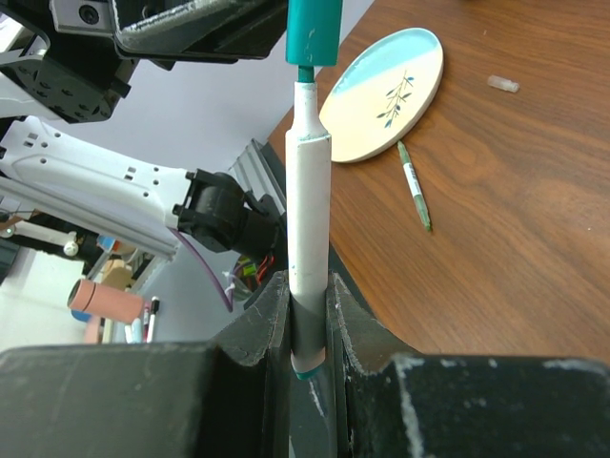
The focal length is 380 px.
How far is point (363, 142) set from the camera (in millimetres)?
488

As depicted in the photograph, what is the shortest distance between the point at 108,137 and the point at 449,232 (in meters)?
0.61

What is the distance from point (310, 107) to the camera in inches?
3.70

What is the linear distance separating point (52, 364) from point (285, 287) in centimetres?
9.2

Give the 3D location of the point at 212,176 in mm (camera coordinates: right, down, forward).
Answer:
(-124, -72, 461)

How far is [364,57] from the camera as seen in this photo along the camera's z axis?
563 mm

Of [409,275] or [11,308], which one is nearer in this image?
[409,275]

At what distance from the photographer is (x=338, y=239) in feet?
1.51

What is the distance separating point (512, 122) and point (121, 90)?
1.098ft

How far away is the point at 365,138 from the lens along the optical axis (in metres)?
0.49

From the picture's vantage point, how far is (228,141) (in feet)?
2.44

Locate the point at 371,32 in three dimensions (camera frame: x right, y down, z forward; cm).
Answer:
(9.6, -33.0, 60.8)

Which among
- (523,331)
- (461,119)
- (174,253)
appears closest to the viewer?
(523,331)

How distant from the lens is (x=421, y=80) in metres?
0.45

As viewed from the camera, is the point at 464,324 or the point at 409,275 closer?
the point at 464,324

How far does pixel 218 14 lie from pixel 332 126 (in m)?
0.46

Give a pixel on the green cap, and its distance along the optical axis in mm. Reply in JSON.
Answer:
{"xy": [314, 31], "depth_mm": 83}

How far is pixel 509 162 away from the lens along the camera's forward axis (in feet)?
1.10
